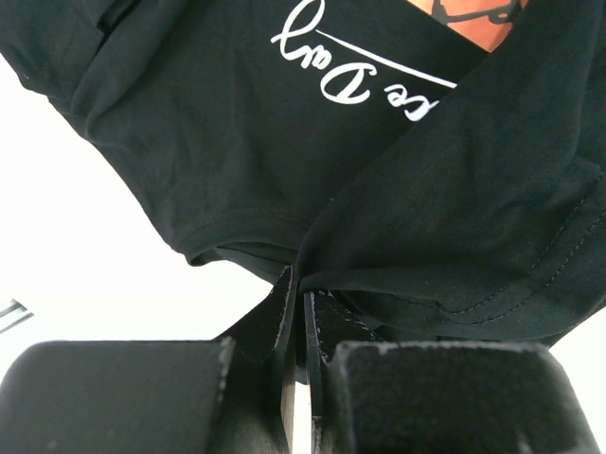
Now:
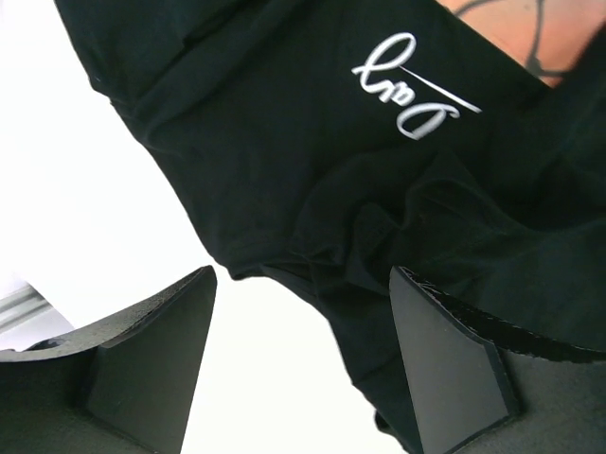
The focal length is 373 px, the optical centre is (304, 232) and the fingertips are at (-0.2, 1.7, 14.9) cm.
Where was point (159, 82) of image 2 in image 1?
[87, 72]
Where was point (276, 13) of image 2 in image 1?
out of view
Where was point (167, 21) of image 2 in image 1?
[80, 8]
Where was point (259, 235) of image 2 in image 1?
[208, 216]
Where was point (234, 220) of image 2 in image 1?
[184, 206]
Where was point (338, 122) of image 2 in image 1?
[266, 94]
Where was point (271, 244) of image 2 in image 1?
[223, 225]
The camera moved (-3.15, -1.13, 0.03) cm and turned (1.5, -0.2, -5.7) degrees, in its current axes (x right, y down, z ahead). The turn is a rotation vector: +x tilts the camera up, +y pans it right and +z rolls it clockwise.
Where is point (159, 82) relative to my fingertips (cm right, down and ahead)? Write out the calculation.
In image 1: (87, 72)
Lens distortion: small
Without the rotation = (87, 72) rotated by (-1.5, 0.2, 5.7) degrees = (107, 63)
Parallax in x = 107 − 159 = -52 px
Pixels from centre = 107 − 304 = -197 px
Depth = (focal length × move right − pixels from centre × move ahead) / parallax = (373 × (-3.15) − (-197) × 0.03) / (-52) = (-1174.95 − (-5.91)) / (-52) = -1169.04 / (-52) = 22.5 cm
Right of the camera ≈ -8.9 cm
Down from the camera ≈ -9.2 cm
From the fingertips = (right, down, depth) − fingertips = (-8.9, -9.2, 22.5) − (-0.2, 1.7, 14.9) = (-8.7, -10.9, 7.6) cm
Would closing now pinch that exact spot? no
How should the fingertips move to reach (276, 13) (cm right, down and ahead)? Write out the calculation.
In image 1: out of view, so can't triangulate
Estimated depth ≈ 17.6 cm
Right of the camera ≈ -1.4 cm
Down from the camera ≈ -10.5 cm
From the fingertips = (right, down, depth) − fingertips = (-1.4, -10.5, 17.6) − (-0.2, 1.7, 14.9) = (-1.2, -12.2, 2.7) cm
Would closing now pinch that exact spot? no
